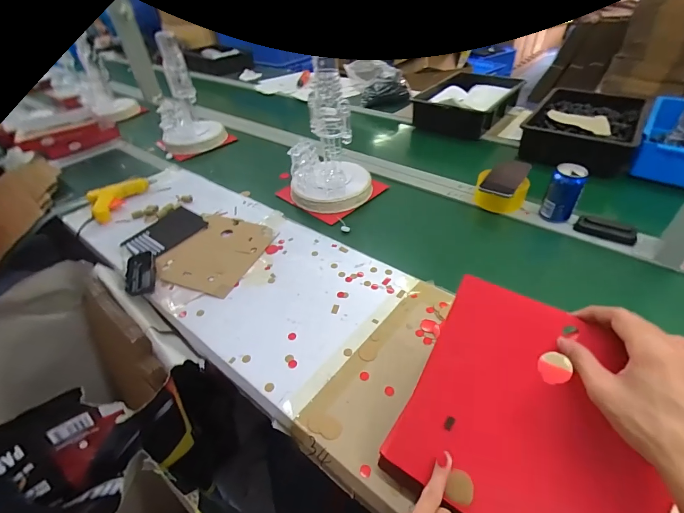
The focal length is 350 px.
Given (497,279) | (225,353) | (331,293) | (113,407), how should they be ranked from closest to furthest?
(113,407) < (225,353) < (331,293) < (497,279)

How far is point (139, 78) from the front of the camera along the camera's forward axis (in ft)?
5.72

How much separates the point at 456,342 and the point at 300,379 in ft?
0.84

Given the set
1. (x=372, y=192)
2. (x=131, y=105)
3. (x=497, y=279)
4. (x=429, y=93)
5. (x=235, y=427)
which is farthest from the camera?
(x=131, y=105)

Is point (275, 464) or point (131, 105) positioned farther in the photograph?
point (131, 105)

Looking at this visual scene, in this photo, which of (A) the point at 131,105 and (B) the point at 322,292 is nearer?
(B) the point at 322,292

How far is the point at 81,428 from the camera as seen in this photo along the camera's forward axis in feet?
1.50

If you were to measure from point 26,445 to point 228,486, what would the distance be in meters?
0.77

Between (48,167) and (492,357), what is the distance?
1690mm

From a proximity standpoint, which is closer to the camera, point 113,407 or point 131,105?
point 113,407

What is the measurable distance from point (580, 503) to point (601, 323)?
159 mm

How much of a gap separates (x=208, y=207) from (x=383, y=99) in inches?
34.81

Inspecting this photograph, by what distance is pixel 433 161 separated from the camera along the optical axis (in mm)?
1306

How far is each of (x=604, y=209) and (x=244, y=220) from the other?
100.3 cm

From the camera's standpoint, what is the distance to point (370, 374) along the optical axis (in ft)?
1.70

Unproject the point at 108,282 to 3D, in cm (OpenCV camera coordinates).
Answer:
(-46.2, 5.2, 68.4)

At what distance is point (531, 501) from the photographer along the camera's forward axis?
31.9 cm

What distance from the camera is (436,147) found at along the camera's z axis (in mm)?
1284

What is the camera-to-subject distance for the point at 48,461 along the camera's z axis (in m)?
0.45

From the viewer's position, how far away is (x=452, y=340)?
375 millimetres

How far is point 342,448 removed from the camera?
0.45 m

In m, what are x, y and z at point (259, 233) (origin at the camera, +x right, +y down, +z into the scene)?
(-0.188, -0.052, 0.792)

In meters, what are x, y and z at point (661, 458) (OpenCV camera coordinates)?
(0.220, 0.138, 0.238)
